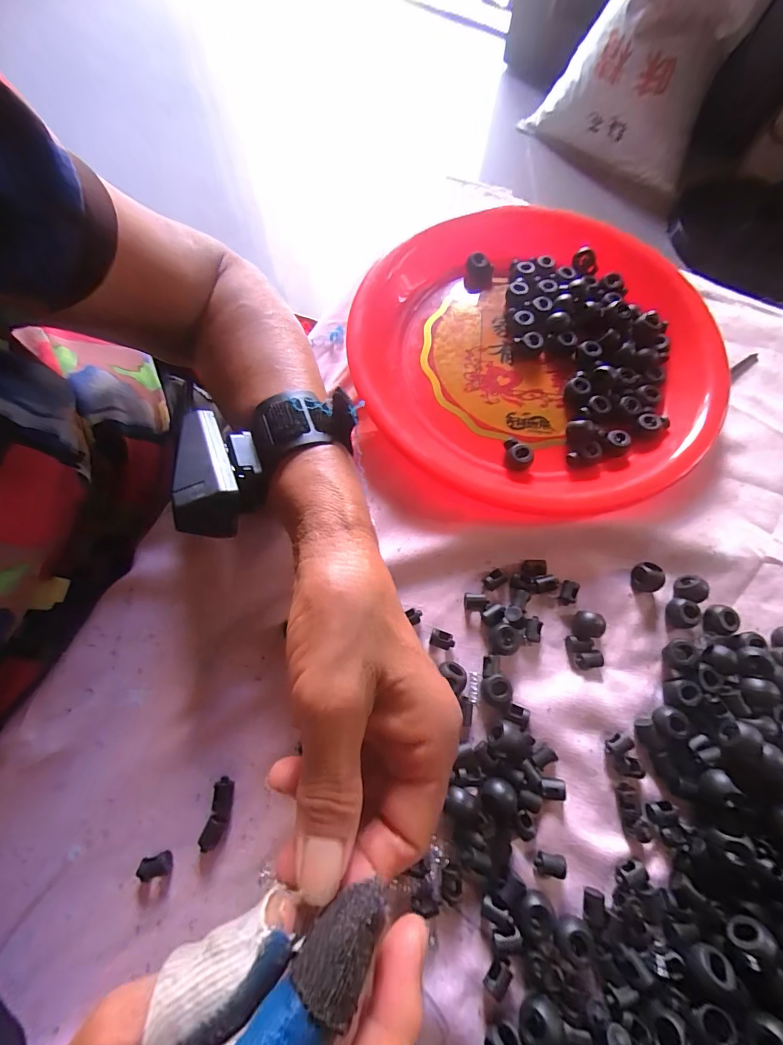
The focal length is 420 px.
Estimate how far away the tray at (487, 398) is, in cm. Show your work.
Edge pixels: (348, 362), (729, 362)
Actual size ≈ 27.5 cm
Size in the image = 729 - 348 = 381 px
Depth = focal length × actual size / size in the image = 420 × 27.5 / 381 = 30.3 cm
